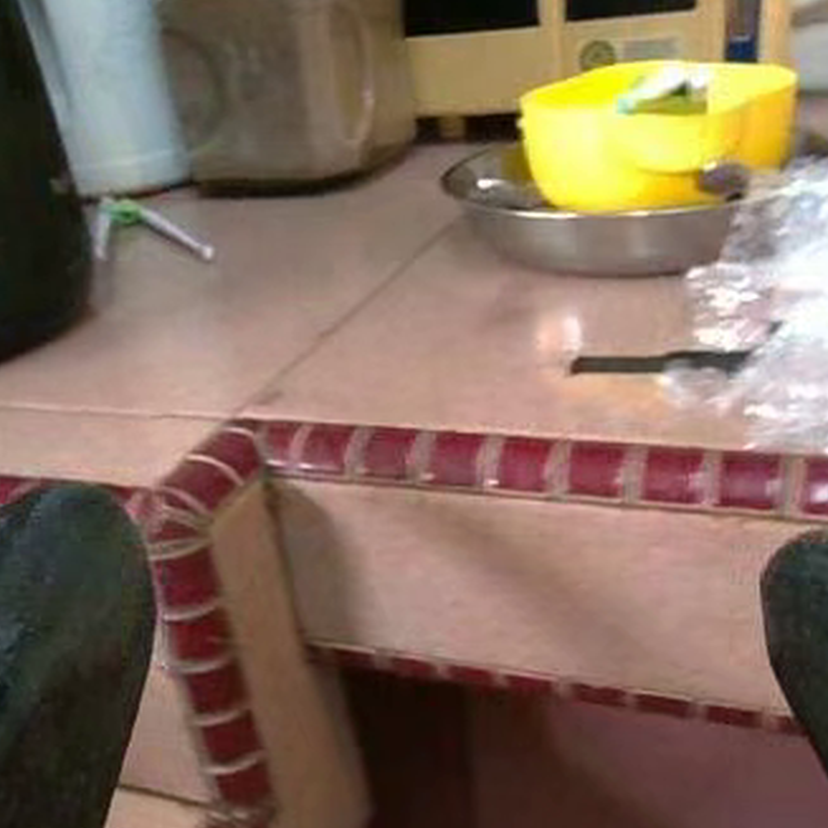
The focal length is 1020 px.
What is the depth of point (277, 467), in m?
0.309
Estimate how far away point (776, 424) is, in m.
0.258
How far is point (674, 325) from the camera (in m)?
0.342
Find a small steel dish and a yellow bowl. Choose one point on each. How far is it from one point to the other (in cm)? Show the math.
Small steel dish: at (677, 239), depth ≈ 36.5 cm
Yellow bowl: at (598, 158), depth ≈ 37.5 cm
Gap in the image plane ≈ 4.2 cm
Depth gap = 37.5 − 36.5 = 1.0 cm
Total distance = √(gap in the image plane² + depth gap²) = √(4.2² + 1.0²) = 4.3 cm
